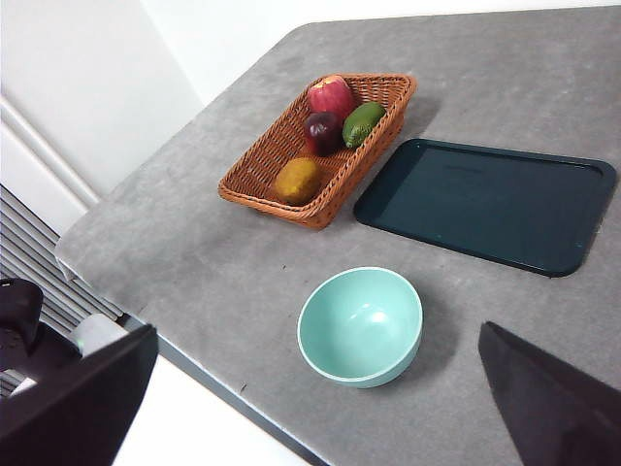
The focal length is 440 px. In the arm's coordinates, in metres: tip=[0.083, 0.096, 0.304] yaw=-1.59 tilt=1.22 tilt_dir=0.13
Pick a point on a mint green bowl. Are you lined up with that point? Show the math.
Mint green bowl: pixel (360, 326)
Spot straight below the gripper: below the image
Gap right in the image ≈ -0.066 m
Gap up in the image ≈ 0.196 m
Image right, in the arm's axes = (cos(yaw), sin(yaw)) = (cos(-1.59), sin(-1.59)) = (-0.019, -1.000)
Image up, in the arm's axes = (-sin(yaw), cos(yaw)) = (1.000, -0.019)
Move = gap right · image right + gap up · image up = -0.066 · (-0.019, -1.000) + 0.196 · (1.000, -0.019) = (0.197, 0.062) m
Goal = tip + move = (0.083, 0.096) + (0.197, 0.062) = (0.280, 0.158) m
Length of the move = √(0.197² + 0.062²) = 0.207 m
Lined up (within 0.02 m)? 0.207 ≥ 0.02, so no
